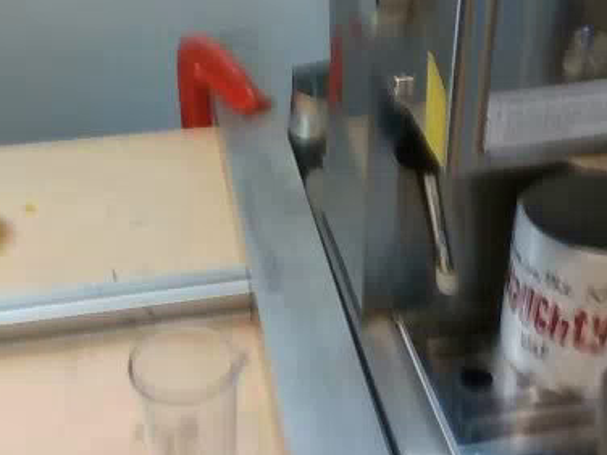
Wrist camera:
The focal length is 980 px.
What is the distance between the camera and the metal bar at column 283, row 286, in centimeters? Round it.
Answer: Roughly 62cm.
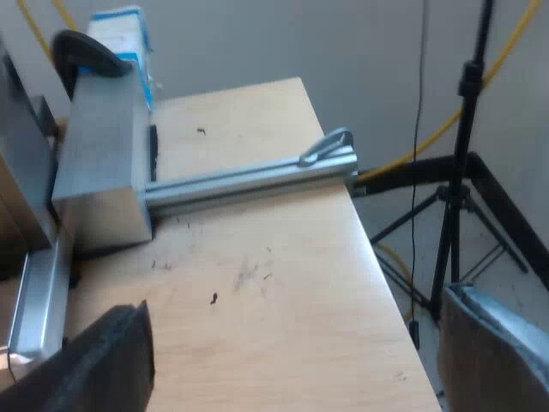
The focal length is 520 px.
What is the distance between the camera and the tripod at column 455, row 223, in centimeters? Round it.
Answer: Roughly 108cm.
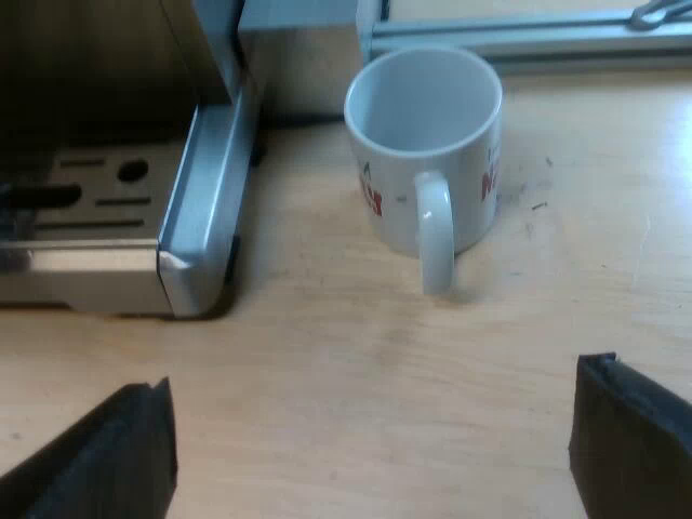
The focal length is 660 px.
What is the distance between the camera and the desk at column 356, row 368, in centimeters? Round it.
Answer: Roughly 37cm.
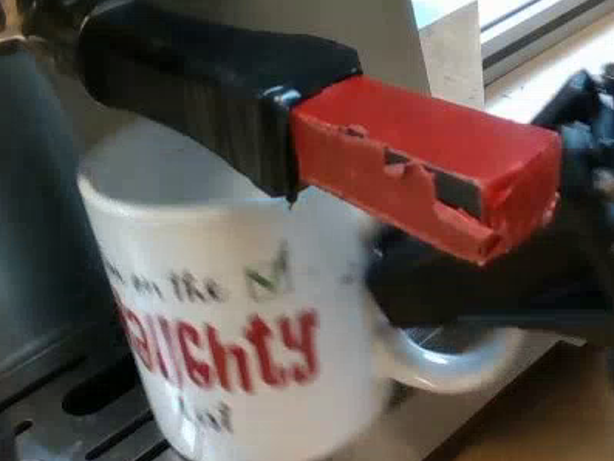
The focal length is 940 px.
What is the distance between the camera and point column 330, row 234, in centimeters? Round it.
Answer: Roughly 25cm.
